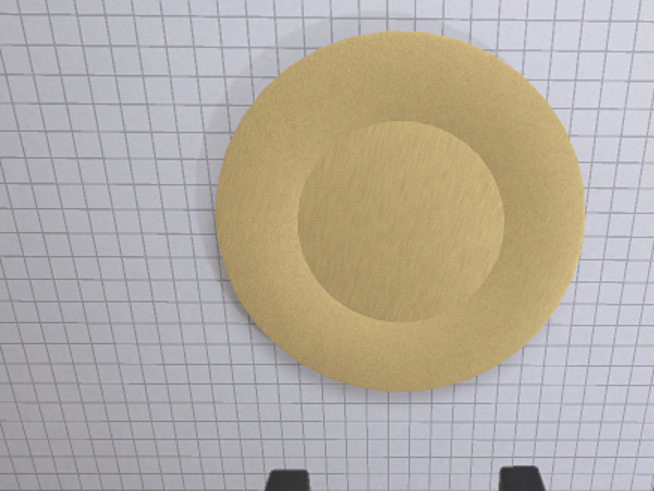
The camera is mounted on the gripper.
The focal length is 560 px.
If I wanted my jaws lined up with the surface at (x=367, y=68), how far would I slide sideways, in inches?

0.9 in to the left

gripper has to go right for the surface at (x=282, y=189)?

Nope

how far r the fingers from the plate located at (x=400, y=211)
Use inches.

~11.8 in

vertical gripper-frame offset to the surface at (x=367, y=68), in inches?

3.4 in up

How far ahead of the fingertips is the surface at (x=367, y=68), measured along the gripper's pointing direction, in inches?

~11.5 in

